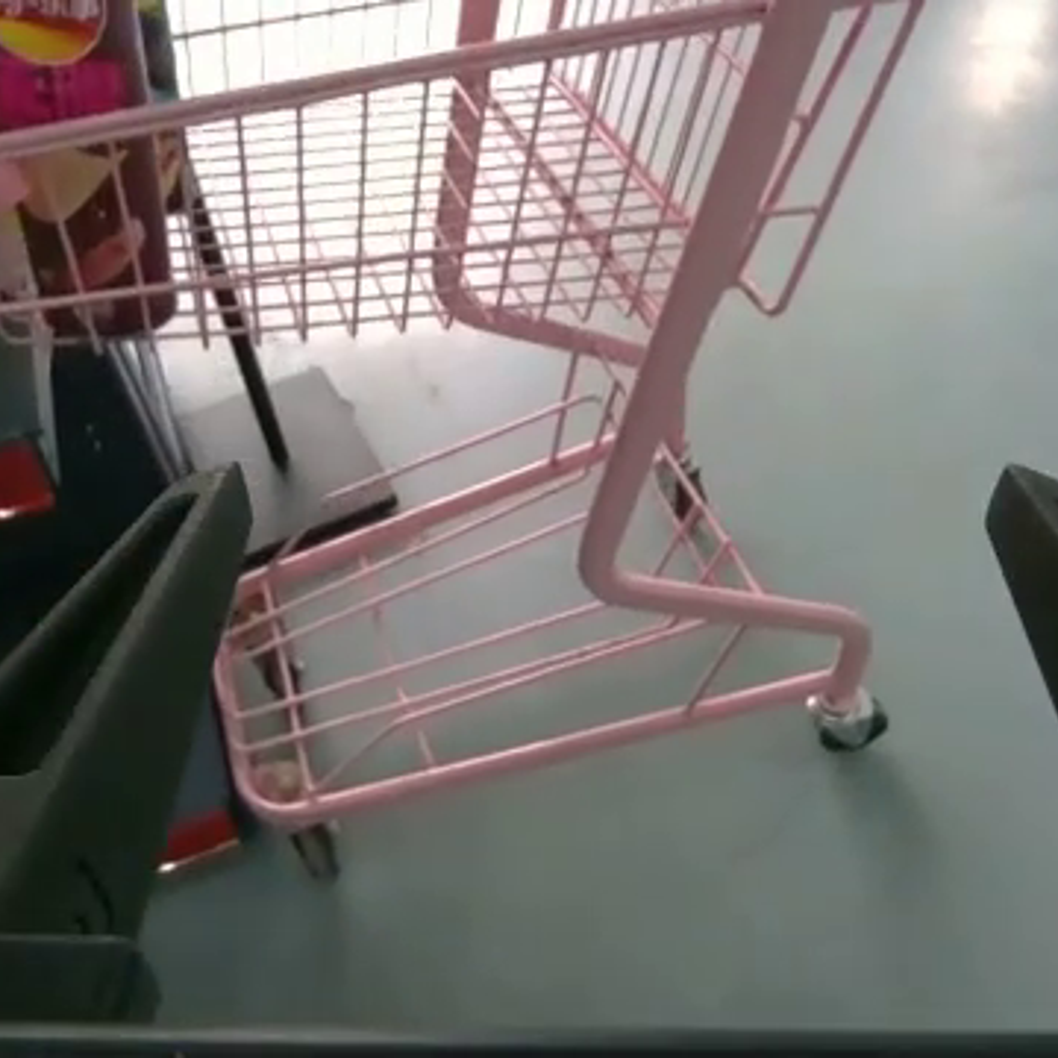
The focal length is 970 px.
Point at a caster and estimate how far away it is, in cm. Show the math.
Location: (853, 715)
Opposite edges: (814, 726), (887, 718)
Span in the image = sqrt((887 - 814)**2 + (726 - 718)**2) = 73 px
Actual span ~ 7.4 cm
Depth = focal length * actual span / span in the image = 970 * 7.4 / 73 = 98.3 cm
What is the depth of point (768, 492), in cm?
124.8
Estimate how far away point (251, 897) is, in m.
0.919
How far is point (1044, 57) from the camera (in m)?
2.028
